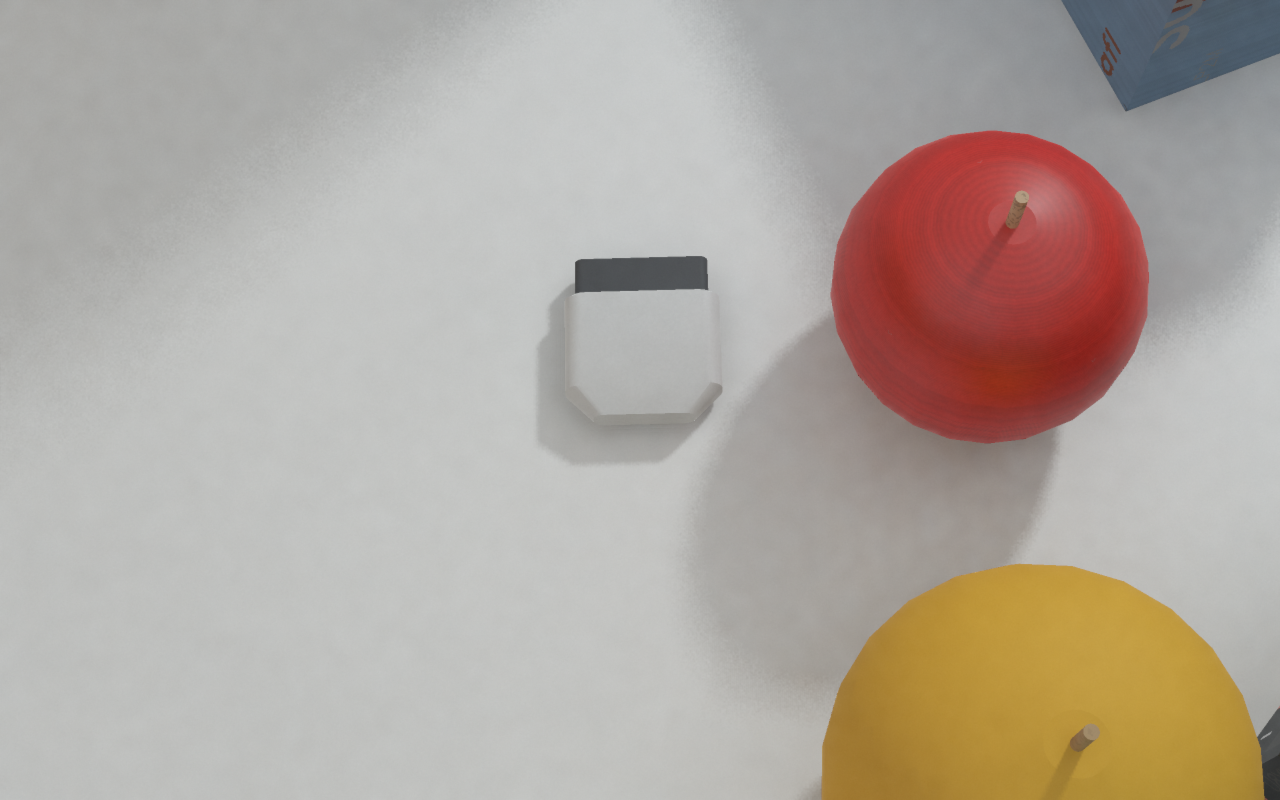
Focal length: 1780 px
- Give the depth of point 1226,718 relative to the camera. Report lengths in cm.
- around 29.1 centimeters
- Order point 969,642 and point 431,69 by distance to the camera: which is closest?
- point 969,642
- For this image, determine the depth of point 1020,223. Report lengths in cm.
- around 32.7 centimeters
